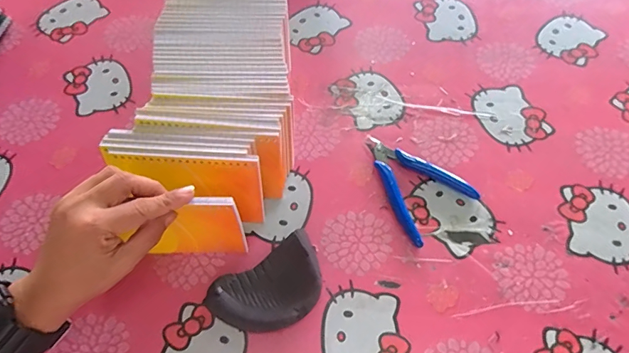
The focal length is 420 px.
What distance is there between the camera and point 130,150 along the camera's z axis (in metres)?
0.36

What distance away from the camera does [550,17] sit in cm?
53.7

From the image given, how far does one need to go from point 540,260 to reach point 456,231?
0.08 m

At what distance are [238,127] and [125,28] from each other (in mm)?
277

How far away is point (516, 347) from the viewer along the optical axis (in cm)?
35.7

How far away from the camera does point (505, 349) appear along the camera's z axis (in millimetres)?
356

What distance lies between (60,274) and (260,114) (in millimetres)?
199

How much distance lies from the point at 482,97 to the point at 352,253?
24.1cm

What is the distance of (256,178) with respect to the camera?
15.29 inches

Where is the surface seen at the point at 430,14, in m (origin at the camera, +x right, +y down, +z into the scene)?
(0.152, -0.211, 0.543)

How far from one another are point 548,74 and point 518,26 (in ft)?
0.27

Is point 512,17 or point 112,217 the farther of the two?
point 512,17

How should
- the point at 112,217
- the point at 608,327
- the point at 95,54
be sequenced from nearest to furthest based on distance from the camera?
the point at 112,217, the point at 608,327, the point at 95,54

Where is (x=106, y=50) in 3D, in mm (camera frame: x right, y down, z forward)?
(-257, -156, 515)

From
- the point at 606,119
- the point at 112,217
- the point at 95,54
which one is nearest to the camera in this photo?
the point at 112,217

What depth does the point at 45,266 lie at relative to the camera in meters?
0.29

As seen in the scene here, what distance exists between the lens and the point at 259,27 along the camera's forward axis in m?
0.42

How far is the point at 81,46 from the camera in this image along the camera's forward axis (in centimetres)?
52.0

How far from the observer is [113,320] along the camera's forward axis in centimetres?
37.2

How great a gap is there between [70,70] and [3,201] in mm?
173

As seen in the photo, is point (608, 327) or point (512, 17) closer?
point (608, 327)

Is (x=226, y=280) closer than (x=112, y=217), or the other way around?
(x=112, y=217)

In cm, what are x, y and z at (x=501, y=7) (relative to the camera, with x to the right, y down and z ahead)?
(24.6, -22.3, 54.8)
